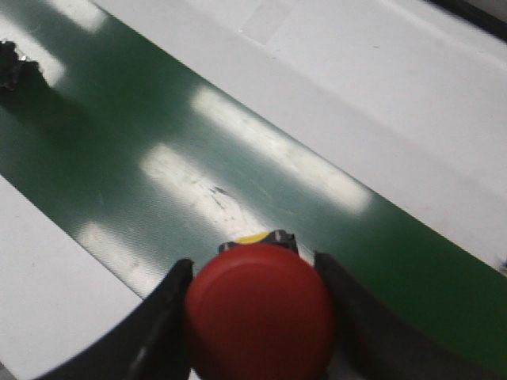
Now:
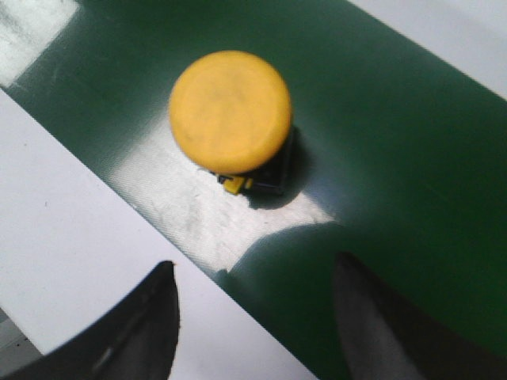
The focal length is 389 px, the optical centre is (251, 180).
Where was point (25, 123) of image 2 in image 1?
[19, 199]
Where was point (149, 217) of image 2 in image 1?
[115, 272]
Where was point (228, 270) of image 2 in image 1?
hidden
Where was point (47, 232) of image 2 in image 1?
[36, 288]
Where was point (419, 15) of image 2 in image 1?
[320, 109]
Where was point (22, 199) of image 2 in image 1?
[15, 261]
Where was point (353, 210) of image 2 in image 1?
hidden
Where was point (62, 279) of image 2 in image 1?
[48, 327]
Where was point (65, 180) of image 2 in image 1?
[51, 244]
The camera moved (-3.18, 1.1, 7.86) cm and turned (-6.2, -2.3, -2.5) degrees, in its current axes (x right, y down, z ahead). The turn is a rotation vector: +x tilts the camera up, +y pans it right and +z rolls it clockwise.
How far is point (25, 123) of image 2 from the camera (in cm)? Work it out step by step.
Same point in image 1: (19, 199)
Lens distortion: small
Without the rotation = (19, 199) rotated by (6.2, 2.3, 2.5) degrees = (40, 147)
Shift in y = 147 − 123 = 24 px
Pixels from centre = 147 − 180 = -33 px
Depth = (focal length × move down − pixels from centre × move ahead) ÷ shift = (389 × 1.1 − (-33) × 7.86) ÷ 24 = (427.9 − (-259.38)) ÷ 24 = 687.28 ÷ 24 = 28.6 cm
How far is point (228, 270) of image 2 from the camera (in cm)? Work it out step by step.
Same point in image 1: hidden, so can't triangulate
Depth ≈ 18.4 cm
